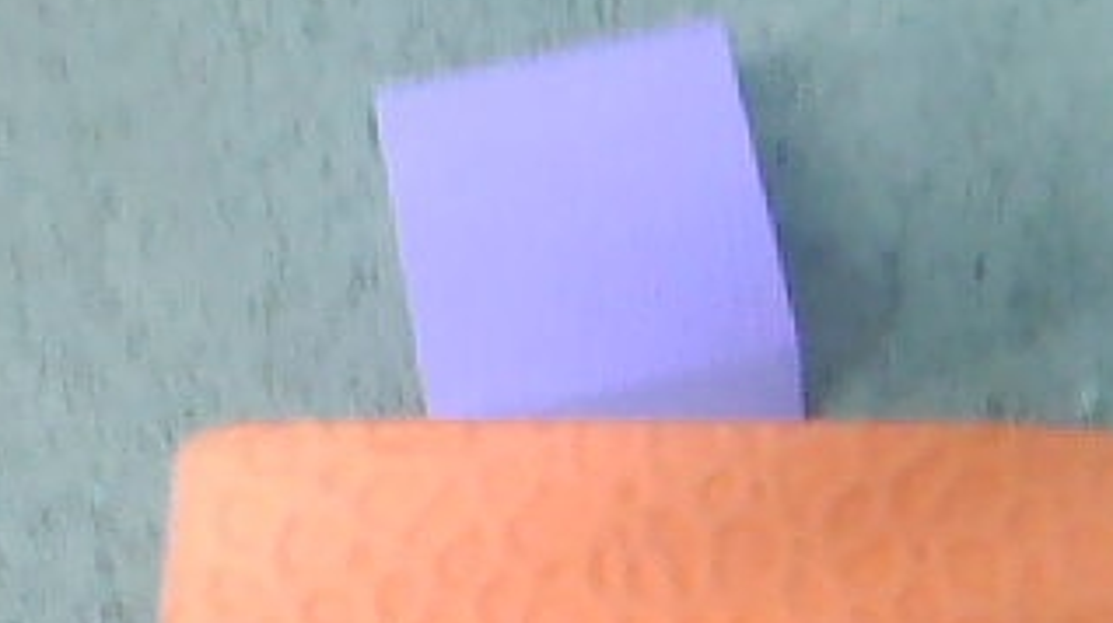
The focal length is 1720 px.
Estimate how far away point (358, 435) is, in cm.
10.2
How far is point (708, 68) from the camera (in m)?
0.276
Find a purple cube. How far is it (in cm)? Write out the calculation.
Pixel: (589, 246)
Opposite edges: (407, 288), (768, 216)
Apparent size = √((768 - 407)² + (288 - 216)²) = 368 px
Physical size ≈ 5.8 cm
Distance = focal length × physical size / apparent size = 1720 × 5.8 / 368 = 27.1 cm
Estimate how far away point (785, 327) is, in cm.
26.3
